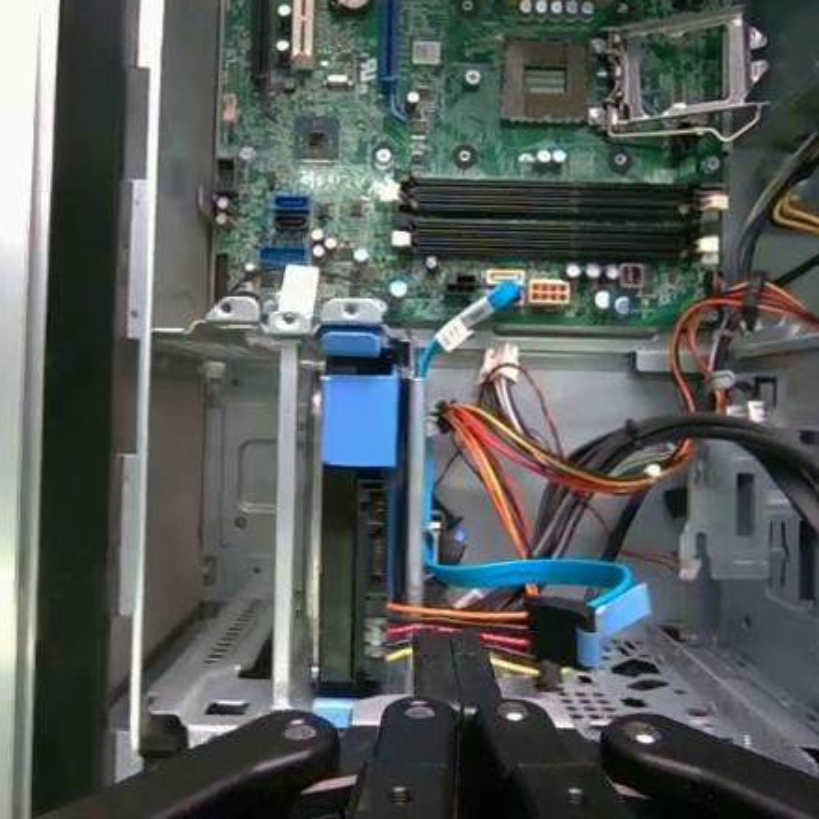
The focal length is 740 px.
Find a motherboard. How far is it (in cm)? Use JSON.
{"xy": [420, 148], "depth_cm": 35.7}
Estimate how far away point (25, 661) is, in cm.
37.2
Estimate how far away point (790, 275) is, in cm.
36.0
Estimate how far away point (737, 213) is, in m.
0.361
